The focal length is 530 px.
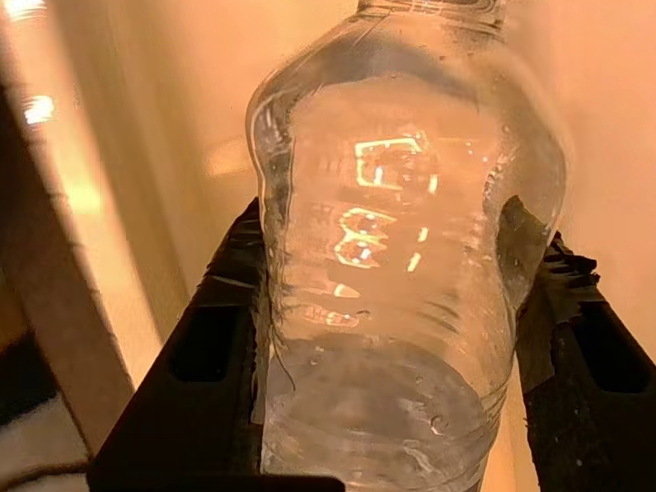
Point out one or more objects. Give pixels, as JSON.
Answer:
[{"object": "clear bottle", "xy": [403, 280]}]

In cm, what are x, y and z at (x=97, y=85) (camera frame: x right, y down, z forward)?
(-10.6, -7.4, 24.4)

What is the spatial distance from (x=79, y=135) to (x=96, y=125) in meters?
0.014

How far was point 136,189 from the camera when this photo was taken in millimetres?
259

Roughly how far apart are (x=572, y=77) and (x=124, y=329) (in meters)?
0.224

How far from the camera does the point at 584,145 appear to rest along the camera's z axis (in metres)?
0.227

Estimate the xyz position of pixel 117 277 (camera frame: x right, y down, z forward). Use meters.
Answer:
(-0.095, 0.014, 0.240)

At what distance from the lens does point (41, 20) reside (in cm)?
22.0

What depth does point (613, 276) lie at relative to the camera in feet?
0.796

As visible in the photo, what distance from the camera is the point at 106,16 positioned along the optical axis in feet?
0.832

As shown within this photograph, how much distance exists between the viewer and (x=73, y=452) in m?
0.751

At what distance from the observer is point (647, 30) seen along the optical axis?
0.214m

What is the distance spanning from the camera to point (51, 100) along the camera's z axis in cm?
22.1
